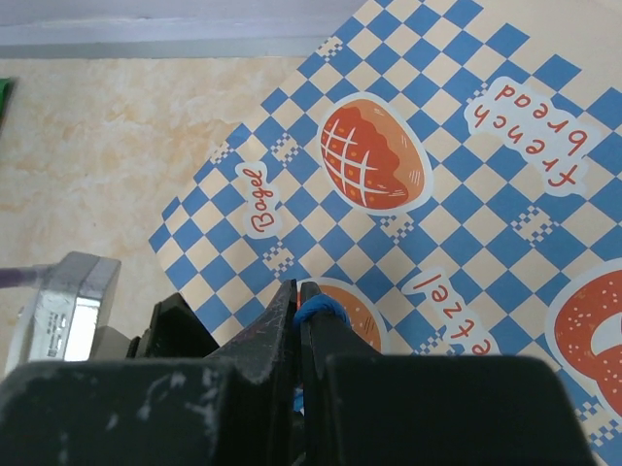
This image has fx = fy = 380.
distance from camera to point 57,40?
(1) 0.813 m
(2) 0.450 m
(2)
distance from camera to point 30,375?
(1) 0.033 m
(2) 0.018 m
(1)
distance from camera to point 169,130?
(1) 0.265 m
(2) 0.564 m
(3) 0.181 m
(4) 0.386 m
(4)
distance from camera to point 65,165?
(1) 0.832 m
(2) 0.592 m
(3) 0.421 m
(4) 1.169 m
(3)
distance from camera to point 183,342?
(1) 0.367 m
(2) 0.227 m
(2)
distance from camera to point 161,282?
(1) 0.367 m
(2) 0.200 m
(1)
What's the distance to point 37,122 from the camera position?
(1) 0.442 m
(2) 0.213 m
(1)
